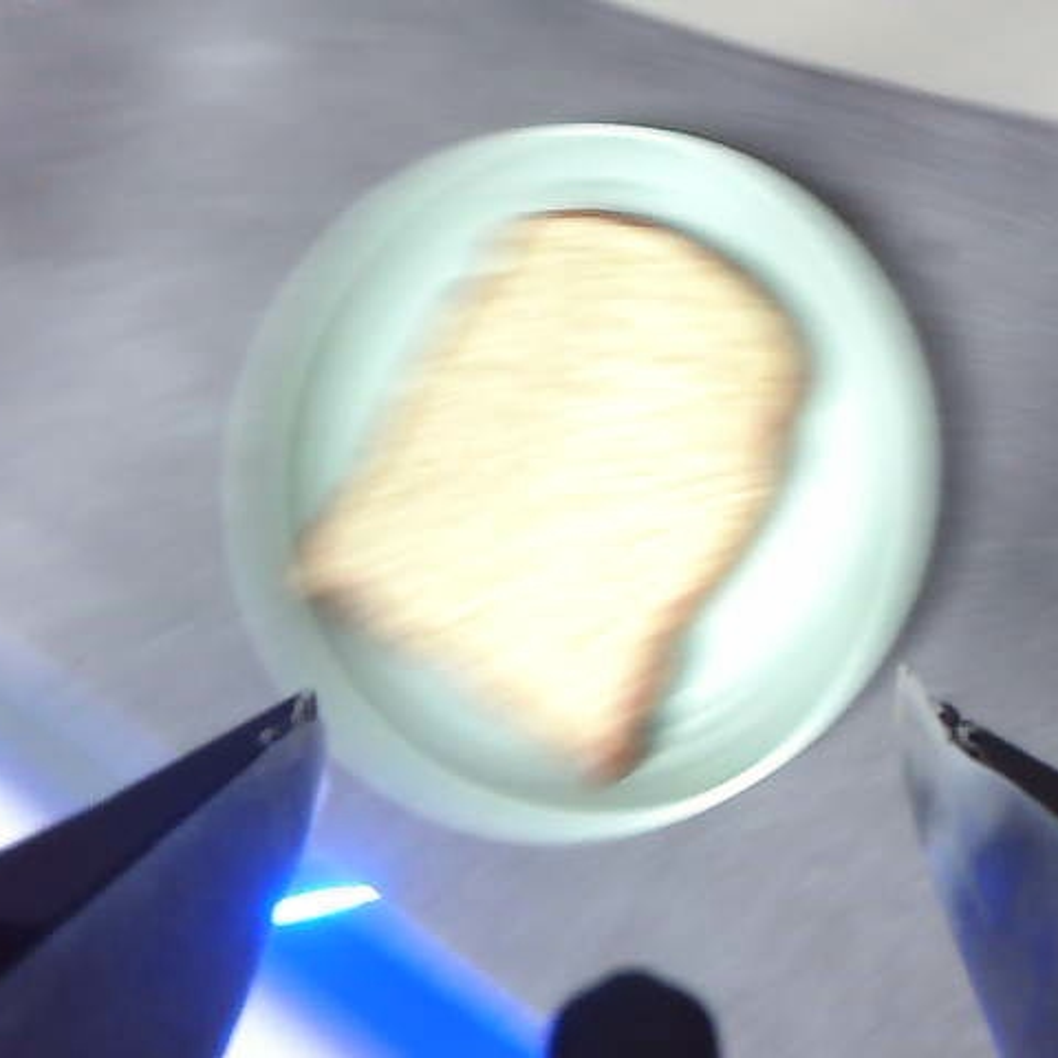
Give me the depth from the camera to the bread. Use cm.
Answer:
The bread sits about 27.9 centimetres away.
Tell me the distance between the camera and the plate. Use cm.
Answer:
Depth: 27.1 centimetres.
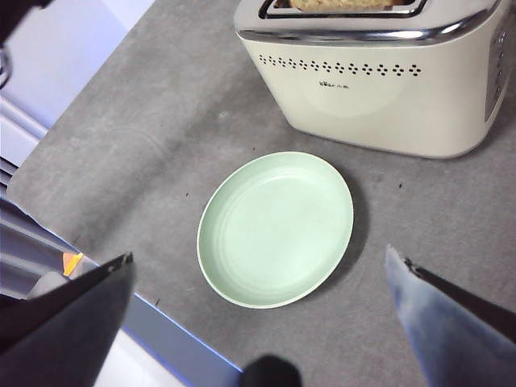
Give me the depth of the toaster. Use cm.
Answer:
The toaster sits about 30.6 centimetres away.
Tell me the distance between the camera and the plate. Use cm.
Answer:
Depth: 44.4 centimetres.
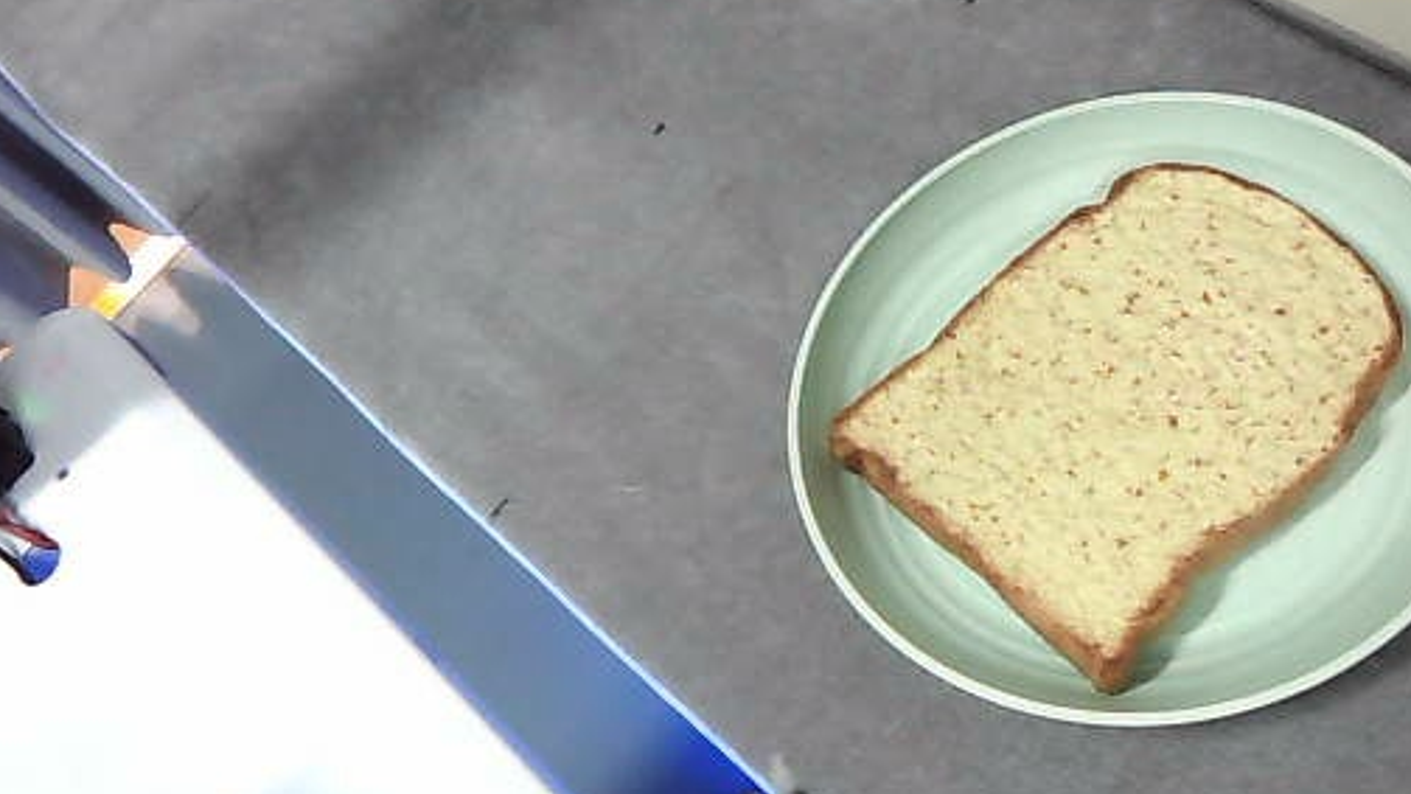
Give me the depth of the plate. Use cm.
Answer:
The plate sits about 34.6 centimetres away.
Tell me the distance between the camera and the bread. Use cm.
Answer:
Depth: 36.1 centimetres.
